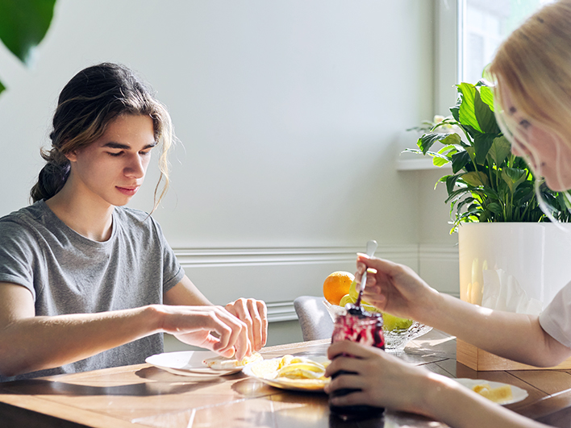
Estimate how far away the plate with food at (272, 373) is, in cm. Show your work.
Endpoints: (244, 373), (329, 378)
True span ~ 13.6 cm
Span in pixels = sqrt((329 - 244)**2 + (378 - 373)**2) = 85 px
Focal length ~ 650 px
Depth = focal length * true span / span in pixels = 650 * 13.6 / 85 = 104.0 cm
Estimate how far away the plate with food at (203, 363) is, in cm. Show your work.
Endpoints: (145, 358), (262, 358)
True span ~ 21.1 cm
Span in pixels = 262 - 145 = 117 px
Depth = focal length * true span / span in pixels = 650 * 21.1 / 117 = 117.2 cm
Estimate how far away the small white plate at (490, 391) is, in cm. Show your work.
Endpoints: (453, 379), (528, 395)
True span ~ 12.0 cm
Span in pixels = sqrt((528 - 453)**2 + (395 - 379)**2) = 77 px
Depth = focal length * true span / span in pixels = 650 * 12.0 / 77 = 101.3 cm
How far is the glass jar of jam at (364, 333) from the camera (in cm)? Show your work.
Endpoints: (354, 303), (352, 421)
True span ~ 16.1 cm
Span in pixels = sqrt((354 - 352)**2 + (421 - 303)**2) = 118 px
Depth = focal length * true span / span in pixels = 650 * 16.1 / 118 = 88.7 cm
